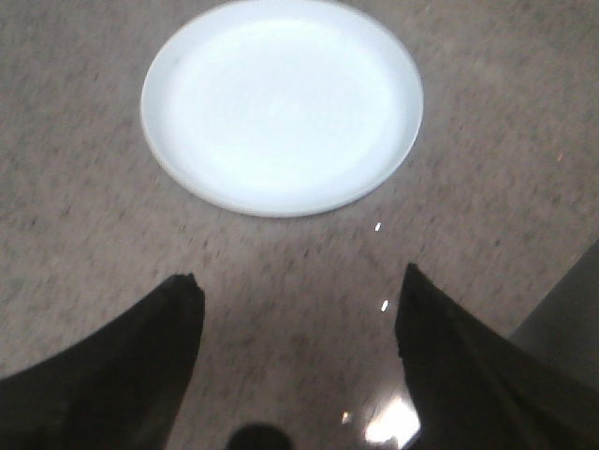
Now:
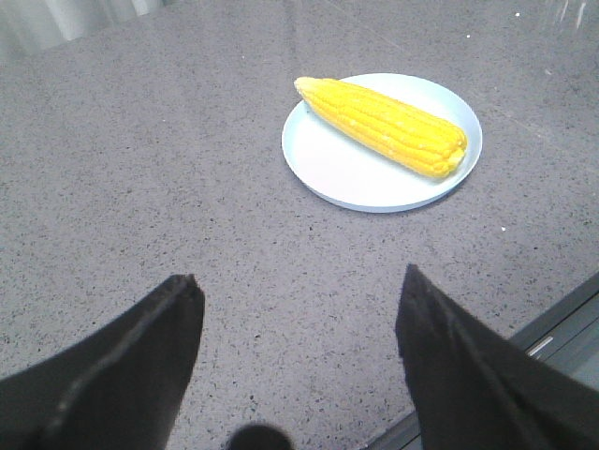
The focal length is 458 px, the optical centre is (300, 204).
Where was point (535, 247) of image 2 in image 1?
[498, 241]
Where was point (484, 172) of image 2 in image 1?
[425, 136]
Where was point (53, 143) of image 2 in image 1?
out of view
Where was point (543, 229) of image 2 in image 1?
[503, 212]
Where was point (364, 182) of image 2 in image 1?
[271, 165]
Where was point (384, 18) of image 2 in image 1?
out of view
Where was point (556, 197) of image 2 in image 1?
[514, 164]
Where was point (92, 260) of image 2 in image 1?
out of view
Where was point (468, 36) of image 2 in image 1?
out of view
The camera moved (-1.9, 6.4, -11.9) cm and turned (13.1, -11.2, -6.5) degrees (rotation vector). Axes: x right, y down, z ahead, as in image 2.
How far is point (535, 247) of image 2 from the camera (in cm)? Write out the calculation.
Same point in image 1: (498, 241)
Lens distortion: small
Corrected for the turn = (498, 241) rotated by (-13.1, 11.2, 6.5) degrees = (618, 394)
Shift in y = 394 - 247 = 147 px
Pixels from centre = 394 - 204 = 190 px
Depth = (focal length * move down - pixels from centre * move ahead) / shift = (458 * 6.4 - 190 * (-11.9)) / 147 = (2931.2 - (-2261)) / 147 = 5192.2 / 147 = 35.3 cm
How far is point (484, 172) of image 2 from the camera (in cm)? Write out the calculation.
Same point in image 1: (425, 136)
Lens distortion: small
Corrected for the turn = (425, 136) rotated by (-13.1, 11.2, 6.5) degrees = (529, 261)
Shift in y = 261 - 172 = 89 px
Pixels from centre = 261 - 204 = 57 px
Depth = (focal length * move down - pixels from centre * move ahead) / shift = (458 * 6.4 - 57 * (-11.9)) / 89 = (2931.2 - (-678.3)) / 89 = 3609.5 / 89 = 40.6 cm
